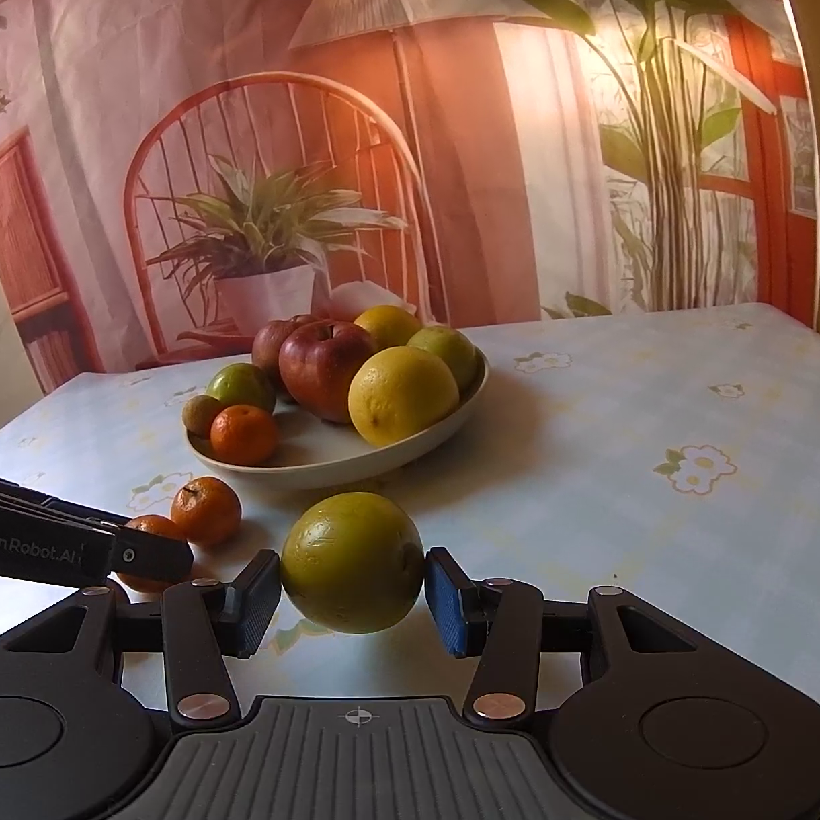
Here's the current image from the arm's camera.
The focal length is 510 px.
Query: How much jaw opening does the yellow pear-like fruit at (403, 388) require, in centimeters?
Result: roughly 5.6 cm
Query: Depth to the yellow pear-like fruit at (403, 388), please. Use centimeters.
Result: roughly 24.2 cm
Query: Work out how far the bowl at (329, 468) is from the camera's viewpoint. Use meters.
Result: roughly 0.235 m
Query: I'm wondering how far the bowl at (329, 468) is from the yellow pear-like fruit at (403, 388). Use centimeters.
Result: roughly 5.2 cm
